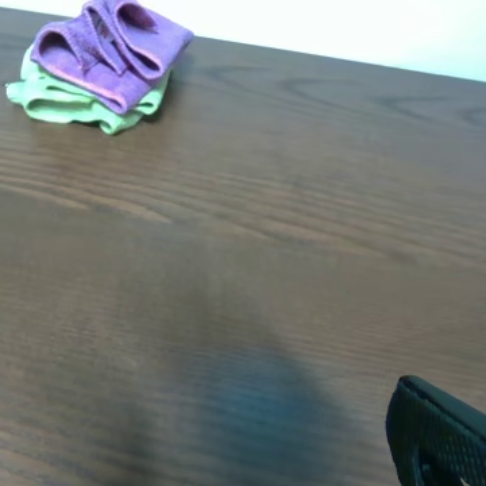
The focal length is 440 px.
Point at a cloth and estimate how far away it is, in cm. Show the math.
Pixel: (110, 51)
Edges: (68, 22), (162, 77)
Apparent size = √((162 - 68)² + (77 - 22)²) = 109 px
Actual size ≈ 8.8 cm
Depth = focal length · actual size / apparent size = 440 · 8.8 / 109 = 35.5 cm
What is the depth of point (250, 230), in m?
0.324
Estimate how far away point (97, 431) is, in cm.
21.6
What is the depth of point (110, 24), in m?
0.358
